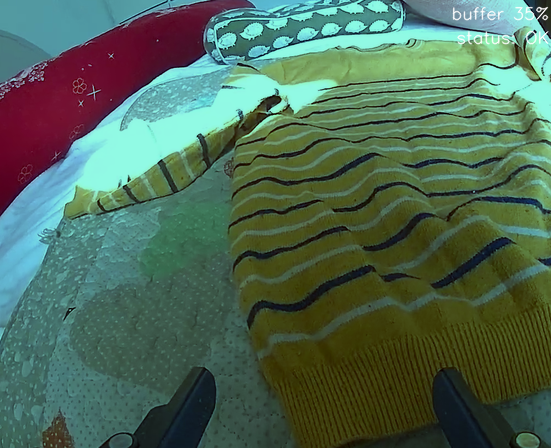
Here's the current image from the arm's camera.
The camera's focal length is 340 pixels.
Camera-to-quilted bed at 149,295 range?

The camera is 22.6 cm from the quilted bed at 149,295.

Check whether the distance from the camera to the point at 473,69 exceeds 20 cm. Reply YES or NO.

YES

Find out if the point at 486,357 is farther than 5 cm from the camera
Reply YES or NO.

YES

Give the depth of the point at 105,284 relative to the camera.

24.8 cm from the camera.

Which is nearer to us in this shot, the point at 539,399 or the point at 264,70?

The point at 539,399 is nearer the lens.

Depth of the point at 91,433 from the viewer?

It's about 14.9 cm away.

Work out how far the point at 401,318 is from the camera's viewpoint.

That's 14.1 cm.

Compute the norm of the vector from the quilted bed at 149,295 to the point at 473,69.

About 47.1 cm.

